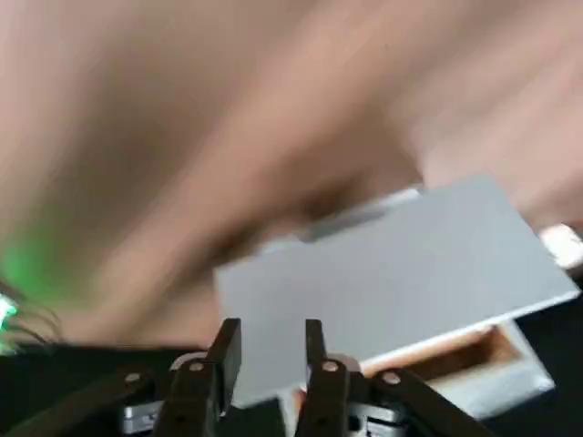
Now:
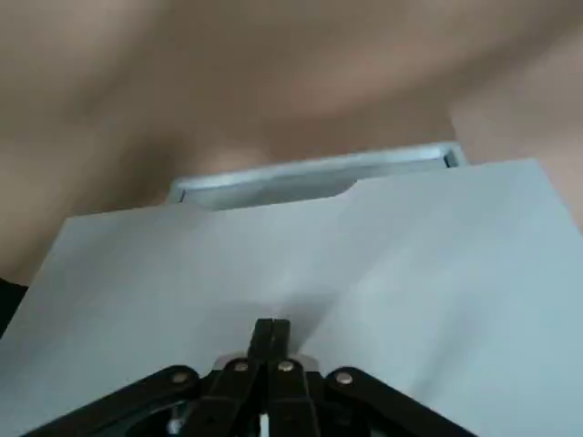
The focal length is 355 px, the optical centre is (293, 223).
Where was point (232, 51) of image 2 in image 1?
[293, 176]
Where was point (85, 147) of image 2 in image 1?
[195, 245]
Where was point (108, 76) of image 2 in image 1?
[218, 205]
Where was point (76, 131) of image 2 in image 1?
[191, 238]
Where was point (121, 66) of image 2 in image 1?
[226, 199]
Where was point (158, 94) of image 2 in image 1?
[247, 206]
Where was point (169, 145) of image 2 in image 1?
[250, 230]
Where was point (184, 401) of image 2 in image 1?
on the gripper
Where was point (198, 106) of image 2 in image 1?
[271, 206]
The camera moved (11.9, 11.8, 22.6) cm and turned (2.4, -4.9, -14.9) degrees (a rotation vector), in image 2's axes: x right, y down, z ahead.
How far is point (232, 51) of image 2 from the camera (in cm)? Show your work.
Match in image 1: (293, 176)
Lens distortion: small
Corrected for the turn = (293, 176) rotated by (-2.4, 4.9, 14.9) degrees = (333, 196)
Parallax in y = 196 - 51 = 145 px
Pixels from centre = 196 - 223 = -27 px
Depth = (focal length × move down - pixels from centre × move ahead) / parallax = (355 × 11.8 - (-27) × 22.6) / 145 = (4189 - (-610.2)) / 145 = 4799.2 / 145 = 33.1 cm
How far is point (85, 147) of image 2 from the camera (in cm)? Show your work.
Match in image 1: (195, 245)
Lens distortion: small
Corrected for the turn = (195, 245) rotated by (-2.4, 4.9, 14.9) degrees = (222, 238)
Parallax in x = 222 - 85 = 137 px
Pixels from centre = 222 - 293 = -71 px
Depth = (focal length × move right - pixels from centre × move ahead) / parallax = (355 × 11.9 - (-71) × 22.6) / 137 = (4224.5 - (-1604.6)) / 137 = 5829.1 / 137 = 42.5 cm
